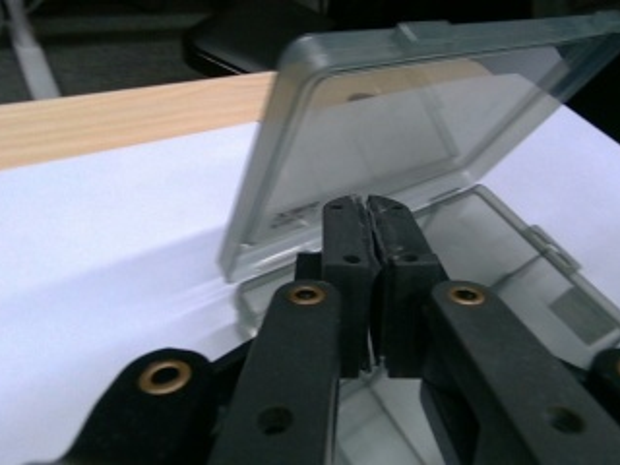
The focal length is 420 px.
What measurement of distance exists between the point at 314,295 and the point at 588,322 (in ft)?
0.84

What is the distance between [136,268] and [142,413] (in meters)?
0.20

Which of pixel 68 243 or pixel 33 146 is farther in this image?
pixel 33 146

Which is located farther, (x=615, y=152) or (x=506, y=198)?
(x=615, y=152)

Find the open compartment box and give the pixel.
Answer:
(429, 136)

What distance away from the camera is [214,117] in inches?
15.14

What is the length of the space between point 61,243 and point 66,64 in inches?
57.43

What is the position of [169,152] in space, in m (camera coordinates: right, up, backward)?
(-0.102, 0.059, -0.313)

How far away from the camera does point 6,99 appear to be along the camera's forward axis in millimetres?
1257

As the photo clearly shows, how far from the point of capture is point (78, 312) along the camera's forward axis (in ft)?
0.73

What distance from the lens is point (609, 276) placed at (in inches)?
12.77

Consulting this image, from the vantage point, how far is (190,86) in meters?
0.41

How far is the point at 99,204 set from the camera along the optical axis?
0.27 metres

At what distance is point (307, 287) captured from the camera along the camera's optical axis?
77 millimetres

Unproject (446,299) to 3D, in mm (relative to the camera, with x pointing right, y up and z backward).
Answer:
(24, -12, -72)

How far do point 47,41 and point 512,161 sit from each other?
5.364 feet

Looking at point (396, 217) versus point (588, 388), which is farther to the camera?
point (396, 217)

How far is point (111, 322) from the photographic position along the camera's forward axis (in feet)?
0.73
